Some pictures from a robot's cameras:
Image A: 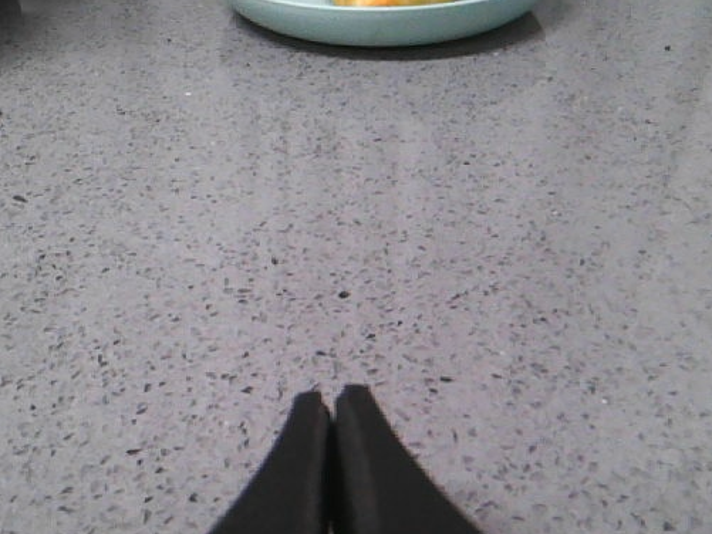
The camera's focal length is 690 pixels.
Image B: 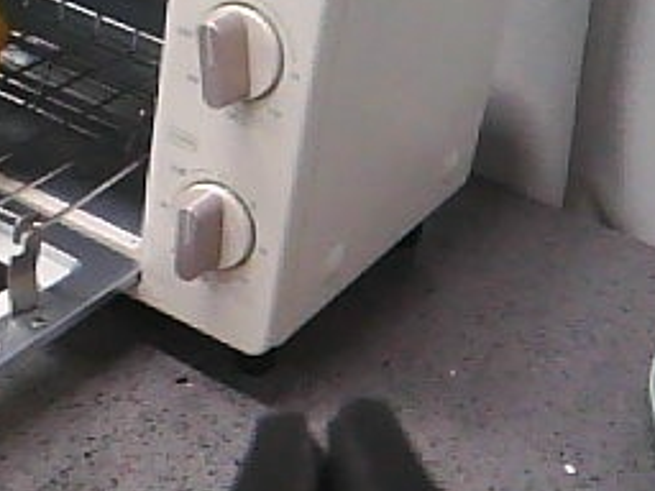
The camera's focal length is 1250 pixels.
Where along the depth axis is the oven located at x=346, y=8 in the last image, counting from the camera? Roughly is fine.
44 cm or so.

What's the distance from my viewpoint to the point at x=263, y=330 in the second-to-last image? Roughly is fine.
The depth is 20 cm.

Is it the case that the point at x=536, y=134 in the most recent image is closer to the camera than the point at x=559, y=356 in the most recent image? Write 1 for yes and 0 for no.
0

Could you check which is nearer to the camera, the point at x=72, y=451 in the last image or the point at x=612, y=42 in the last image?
The point at x=72, y=451 in the last image is nearer.

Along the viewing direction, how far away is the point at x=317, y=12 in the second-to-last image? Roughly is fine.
It's 33 cm away.

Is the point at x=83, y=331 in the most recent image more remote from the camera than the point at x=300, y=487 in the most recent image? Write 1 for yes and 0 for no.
1

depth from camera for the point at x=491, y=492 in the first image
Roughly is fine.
I'd estimate 16 cm.

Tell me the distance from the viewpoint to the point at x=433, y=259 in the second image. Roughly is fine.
Maybe 65 cm.

